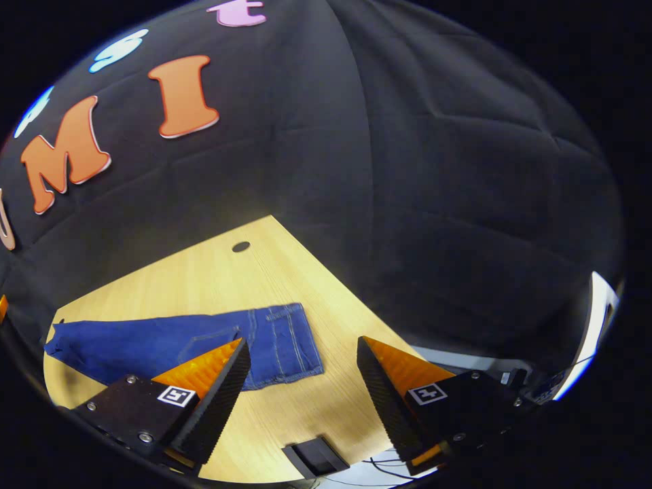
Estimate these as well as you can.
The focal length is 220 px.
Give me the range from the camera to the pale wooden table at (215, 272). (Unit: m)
Somewhere near 0.504 meters.

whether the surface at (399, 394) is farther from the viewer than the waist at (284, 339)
no

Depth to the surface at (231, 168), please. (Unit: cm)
That's 48.3 centimeters.

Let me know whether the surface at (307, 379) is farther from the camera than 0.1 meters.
yes

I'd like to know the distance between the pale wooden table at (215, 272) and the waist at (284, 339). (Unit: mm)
About 304 millimeters apart.

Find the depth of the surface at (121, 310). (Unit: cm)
Roughly 38.6 centimeters.

